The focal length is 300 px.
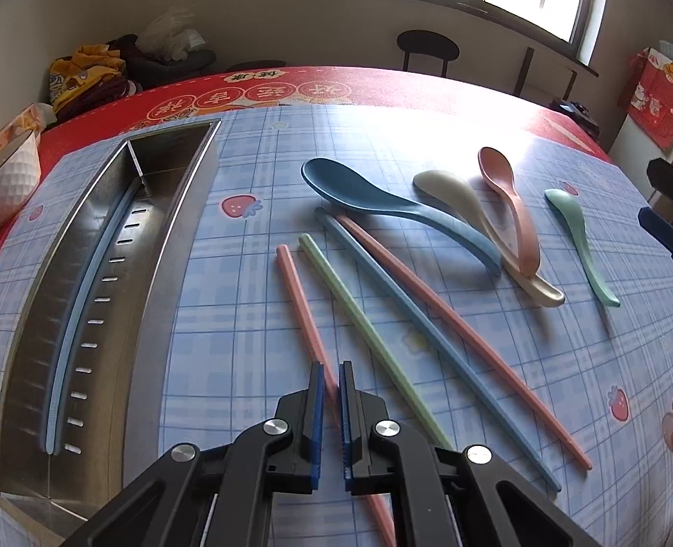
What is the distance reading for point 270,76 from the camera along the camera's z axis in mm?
389

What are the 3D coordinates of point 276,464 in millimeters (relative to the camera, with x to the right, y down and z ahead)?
(-15, 49, 65)

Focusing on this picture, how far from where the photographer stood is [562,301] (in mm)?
143

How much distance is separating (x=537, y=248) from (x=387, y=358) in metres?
0.124

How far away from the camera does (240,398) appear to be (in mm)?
122

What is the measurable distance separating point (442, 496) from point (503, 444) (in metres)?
0.091

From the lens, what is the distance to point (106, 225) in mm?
175

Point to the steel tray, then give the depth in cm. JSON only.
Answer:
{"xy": [171, 241], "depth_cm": 13.3}

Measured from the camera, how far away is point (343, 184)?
0.644ft

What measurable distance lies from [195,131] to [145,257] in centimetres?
10.8

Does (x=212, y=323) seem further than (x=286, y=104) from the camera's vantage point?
No

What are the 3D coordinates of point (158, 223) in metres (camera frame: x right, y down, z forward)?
(-0.125, -0.037, 0.183)

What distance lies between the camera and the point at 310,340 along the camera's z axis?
0.455 ft

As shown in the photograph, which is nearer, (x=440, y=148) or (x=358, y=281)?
(x=358, y=281)

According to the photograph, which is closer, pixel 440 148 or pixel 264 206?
pixel 264 206

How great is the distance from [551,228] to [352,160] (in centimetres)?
18.4

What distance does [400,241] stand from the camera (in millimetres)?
184

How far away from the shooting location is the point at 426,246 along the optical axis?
0.183m
